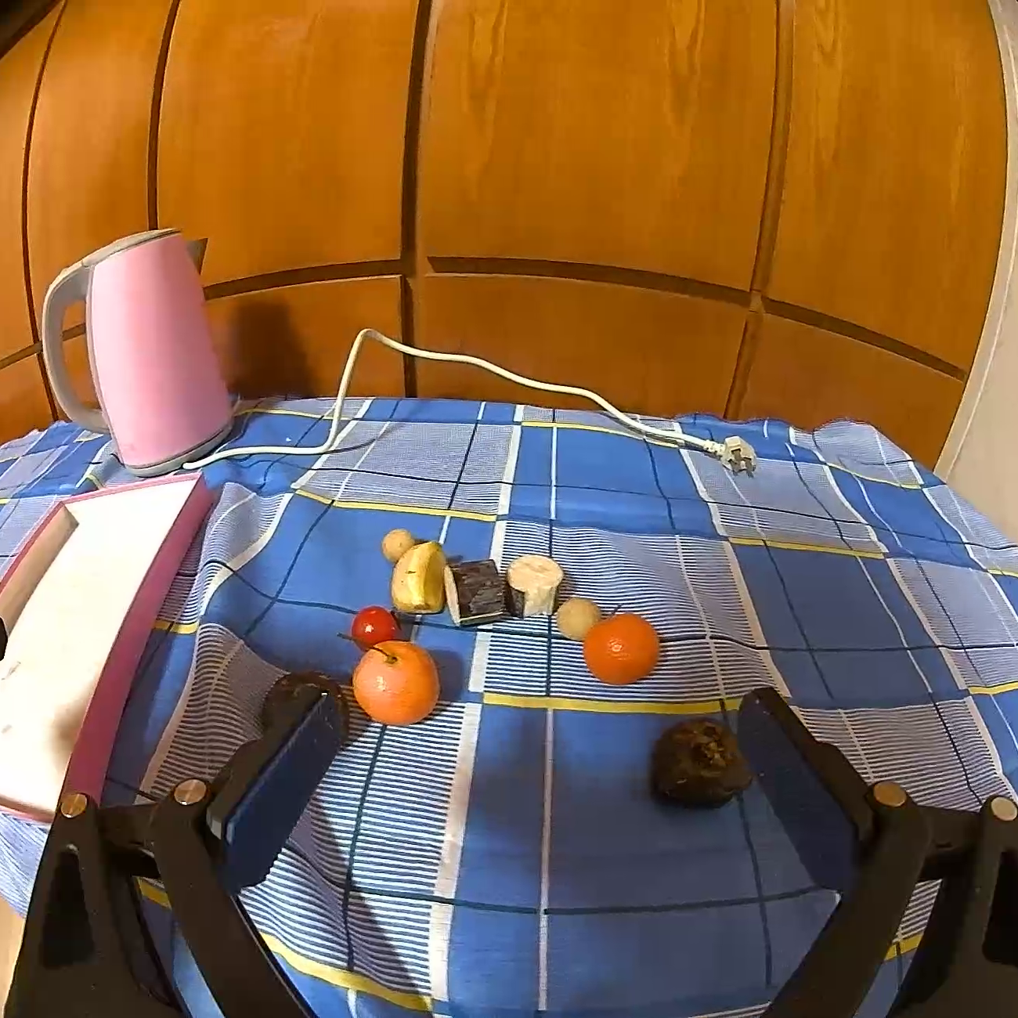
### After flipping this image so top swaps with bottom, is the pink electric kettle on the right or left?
Left.

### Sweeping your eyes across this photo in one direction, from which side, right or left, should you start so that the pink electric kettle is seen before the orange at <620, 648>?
Left.

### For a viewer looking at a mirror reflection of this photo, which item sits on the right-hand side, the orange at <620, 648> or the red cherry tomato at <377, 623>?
The red cherry tomato.

